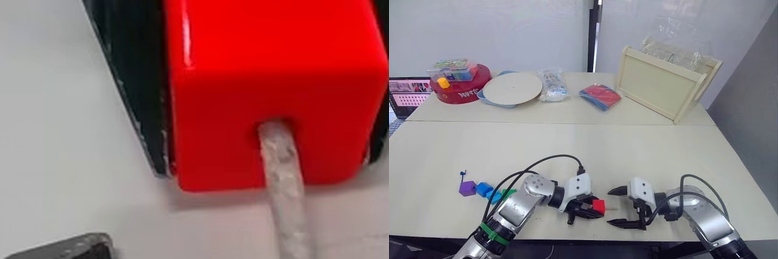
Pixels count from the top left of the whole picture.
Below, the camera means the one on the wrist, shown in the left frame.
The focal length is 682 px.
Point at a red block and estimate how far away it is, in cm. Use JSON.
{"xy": [273, 49], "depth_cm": 9.2}
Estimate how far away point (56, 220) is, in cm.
10.6
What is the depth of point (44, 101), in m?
0.12
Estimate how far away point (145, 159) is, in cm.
11.0
